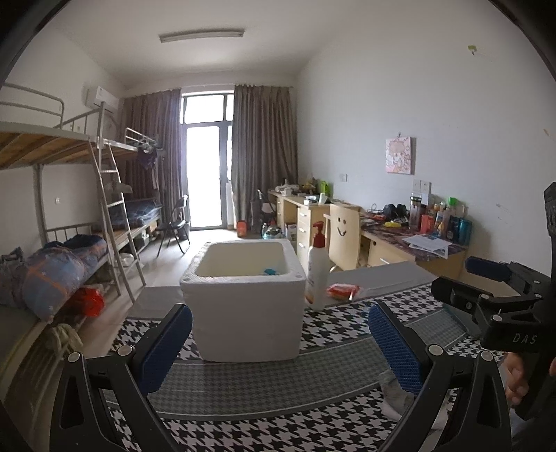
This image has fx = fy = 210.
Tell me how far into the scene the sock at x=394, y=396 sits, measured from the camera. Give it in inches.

8.6 inches

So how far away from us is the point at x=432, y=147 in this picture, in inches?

42.4 inches

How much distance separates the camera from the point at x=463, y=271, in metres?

0.935 metres

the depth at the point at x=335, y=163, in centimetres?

241.8 centimetres

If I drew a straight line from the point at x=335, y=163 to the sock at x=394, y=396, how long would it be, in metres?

2.552 metres

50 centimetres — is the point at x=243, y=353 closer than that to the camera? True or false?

true

